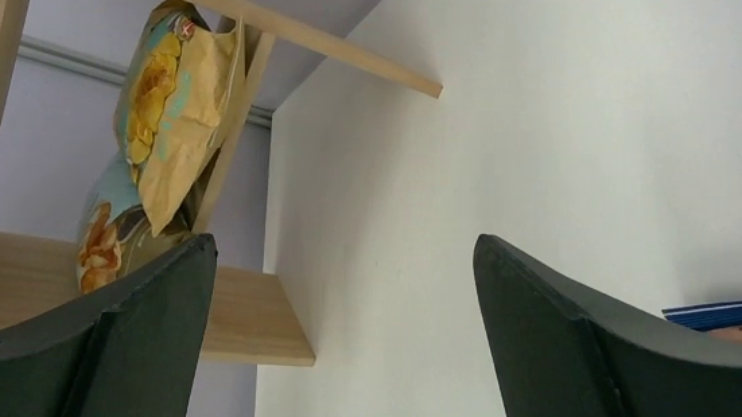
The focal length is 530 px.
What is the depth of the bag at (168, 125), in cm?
51.0
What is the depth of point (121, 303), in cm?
9.4
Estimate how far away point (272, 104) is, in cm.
101.9
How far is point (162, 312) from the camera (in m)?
0.109
